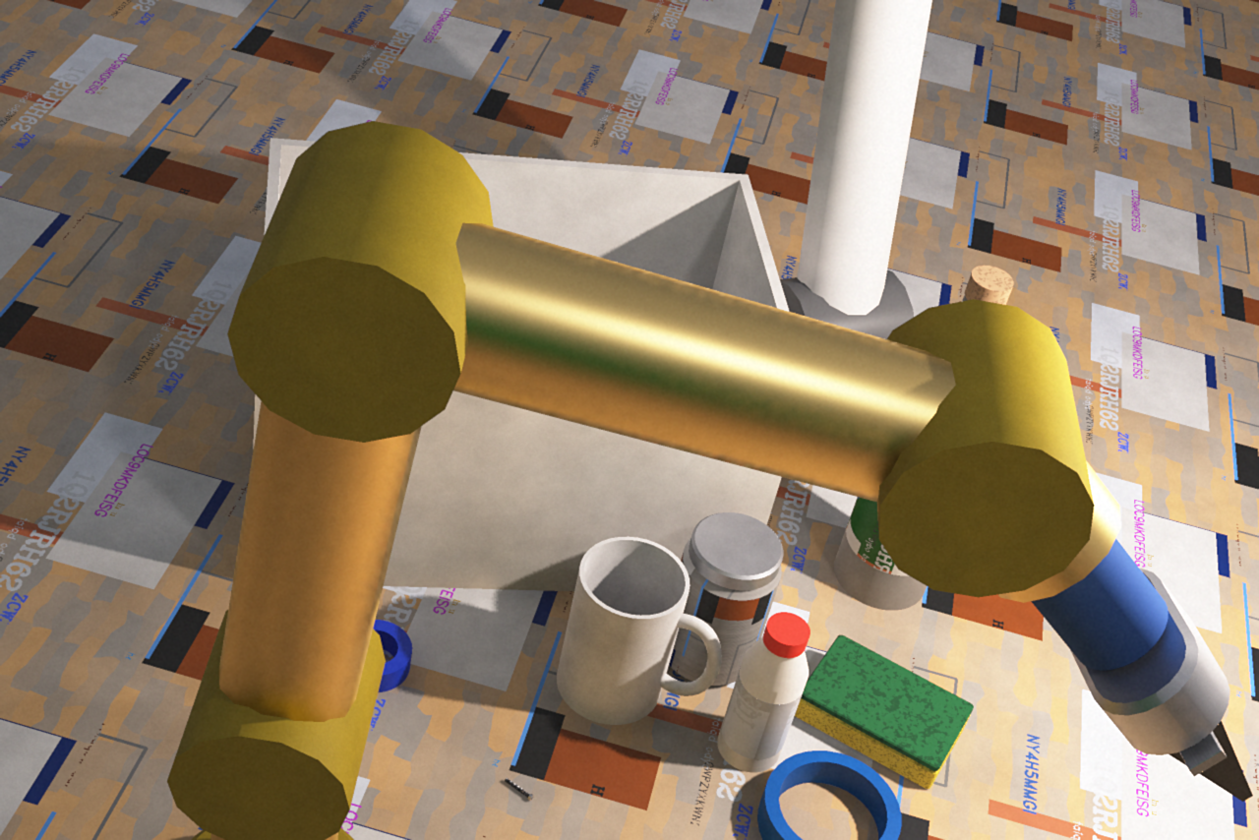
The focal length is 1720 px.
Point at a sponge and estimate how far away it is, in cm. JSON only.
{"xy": [883, 710], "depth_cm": 124.7}
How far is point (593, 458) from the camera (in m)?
1.231
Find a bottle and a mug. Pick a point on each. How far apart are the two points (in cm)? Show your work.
Bottle: pixel (765, 694), depth ≈ 116.6 cm
Mug: pixel (628, 647), depth ≈ 117.6 cm
Offset across the image ≈ 9.8 cm
Depth offset = 117.6 - 116.6 = 1.0 cm
Straight-line distance = √(offset across the image² + depth offset²) = √(9.8² + 1.0²) = 9.9 cm
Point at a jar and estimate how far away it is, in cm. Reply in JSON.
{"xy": [727, 590], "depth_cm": 120.6}
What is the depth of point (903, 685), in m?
1.269
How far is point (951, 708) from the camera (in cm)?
126.0
